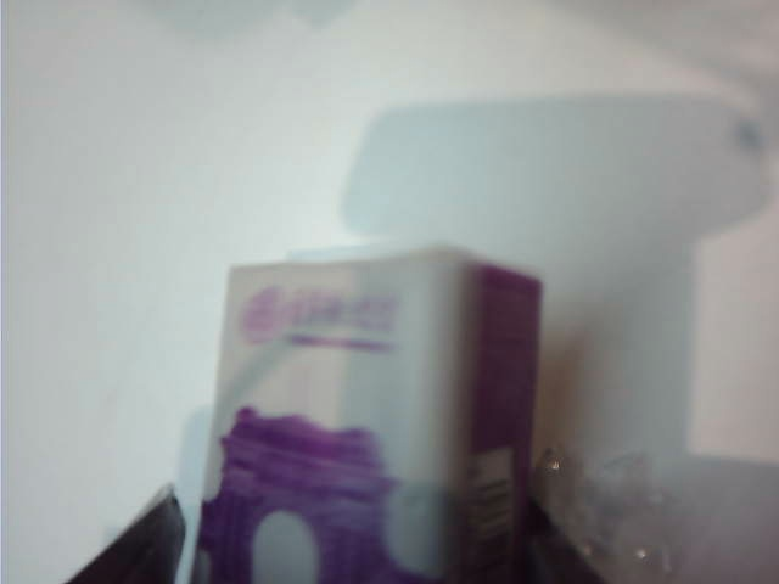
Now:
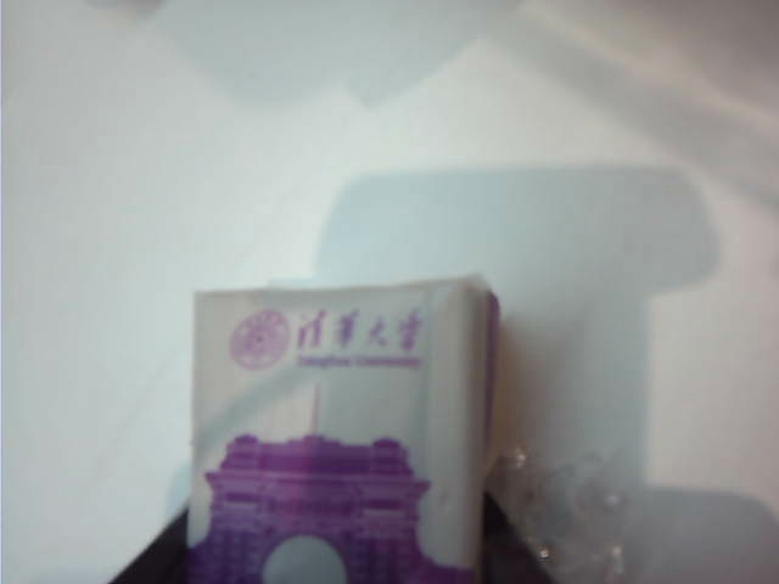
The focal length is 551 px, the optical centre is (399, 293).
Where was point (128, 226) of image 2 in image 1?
[112, 178]
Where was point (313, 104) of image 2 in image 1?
[272, 32]
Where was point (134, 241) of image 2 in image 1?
[119, 191]
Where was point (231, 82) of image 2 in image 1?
[192, 22]
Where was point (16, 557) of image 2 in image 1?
[48, 495]
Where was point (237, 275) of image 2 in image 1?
[218, 213]
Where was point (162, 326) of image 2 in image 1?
[154, 269]
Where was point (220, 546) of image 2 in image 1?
moved
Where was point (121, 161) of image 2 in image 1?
[98, 115]
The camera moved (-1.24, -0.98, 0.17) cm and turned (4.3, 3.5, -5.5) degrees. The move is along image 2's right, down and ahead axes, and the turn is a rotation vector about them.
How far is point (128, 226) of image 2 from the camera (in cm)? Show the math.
Match in image 1: (112, 178)
Lens distortion: small
Without the rotation = (112, 178) rotated by (-4.3, -3.5, 5.5) degrees = (83, 188)
Disparity in x = 83 - 128 = -45 px
Pixels from centre = 83 - 399 = -316 px
Depth = (focal length * move right - pixels from centre * move ahead) / disparity = (551 * (-1.24) - (-316) * 0.17) / (-45) = (-683.24 - (-53.72)) / (-45) = -629.52 / (-45) = 14.0 cm
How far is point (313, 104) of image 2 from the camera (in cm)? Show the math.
Match in image 1: (272, 32)
Lens distortion: small
Without the rotation = (272, 32) rotated by (-4.3, -3.5, 5.5) degrees = (264, 65)
Disparity in x = 264 - 313 = -49 px
Pixels from centre = 264 - 399 = -135 px
Depth = (focal length * move right - pixels from centre * move ahead) / disparity = (551 * (-1.24) - (-135) * 0.17) / (-49) = (-683.24 - (-22.95)) / (-49) = -660.29 / (-49) = 13.5 cm
